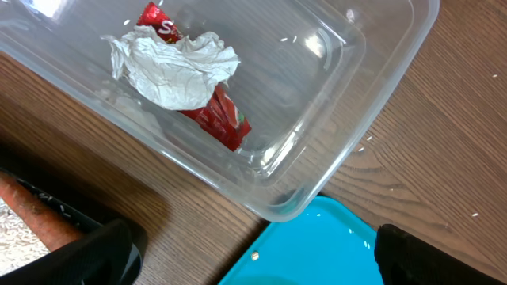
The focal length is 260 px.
Should the TCP slide left or right to align with the white tissue?
Left.
What's the along-axis gap between the gripper tips and the carrot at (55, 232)? No need to be exact.
96 millimeters.
how far do the fingers have to go forward to get to the red wrapper at (219, 118)
No need to be exact.
142 millimeters.
Still short of the white tissue after the jaws advance 300 millimeters straight ahead?
No.
